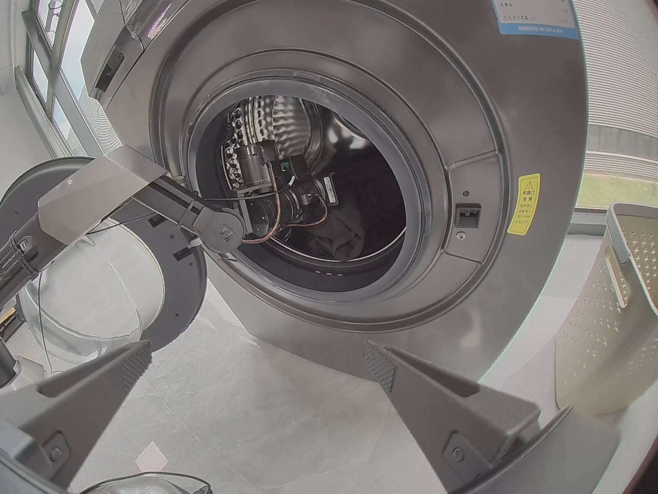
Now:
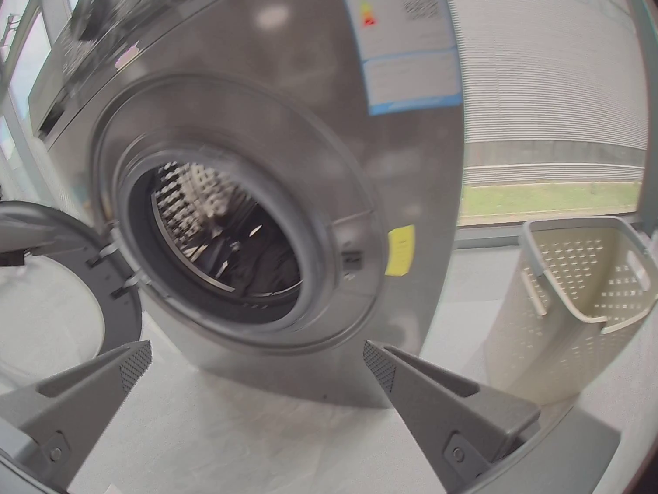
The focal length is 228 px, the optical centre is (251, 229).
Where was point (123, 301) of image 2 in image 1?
[187, 262]
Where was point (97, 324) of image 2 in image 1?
[158, 287]
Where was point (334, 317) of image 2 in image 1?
[429, 287]
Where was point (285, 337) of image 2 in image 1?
[365, 309]
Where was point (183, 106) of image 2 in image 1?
[271, 26]
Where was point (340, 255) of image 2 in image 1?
[455, 207]
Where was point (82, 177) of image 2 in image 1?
[146, 130]
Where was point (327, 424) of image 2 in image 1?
[387, 409]
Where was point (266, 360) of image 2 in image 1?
[335, 334]
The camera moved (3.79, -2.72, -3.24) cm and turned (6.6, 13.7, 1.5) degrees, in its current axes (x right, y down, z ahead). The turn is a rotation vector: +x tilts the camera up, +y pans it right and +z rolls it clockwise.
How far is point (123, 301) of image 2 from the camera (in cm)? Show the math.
Match in image 1: (187, 262)
Lens distortion: too large to triangulate
Depth by eye ≈ 38.4 cm
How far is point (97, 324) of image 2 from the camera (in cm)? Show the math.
Match in image 1: (158, 287)
Lens distortion: too large to triangulate
Depth by eye ≈ 36.9 cm
